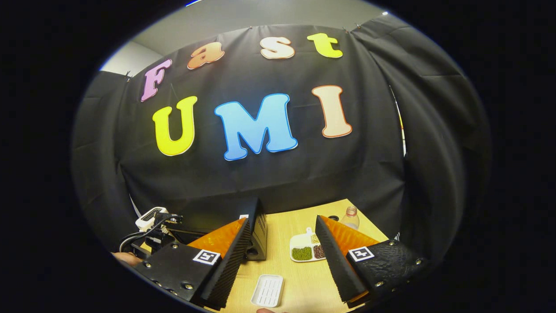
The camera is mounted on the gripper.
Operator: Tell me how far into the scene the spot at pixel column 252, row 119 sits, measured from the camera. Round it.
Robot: 60 cm
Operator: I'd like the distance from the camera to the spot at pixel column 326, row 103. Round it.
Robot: 62 cm
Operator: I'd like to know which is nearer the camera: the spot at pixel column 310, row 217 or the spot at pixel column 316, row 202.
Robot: The spot at pixel column 310, row 217
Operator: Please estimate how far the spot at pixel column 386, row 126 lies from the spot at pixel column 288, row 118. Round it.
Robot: 57 cm
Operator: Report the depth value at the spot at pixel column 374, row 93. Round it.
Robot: 59 cm
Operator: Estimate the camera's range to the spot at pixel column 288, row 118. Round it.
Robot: 62 cm
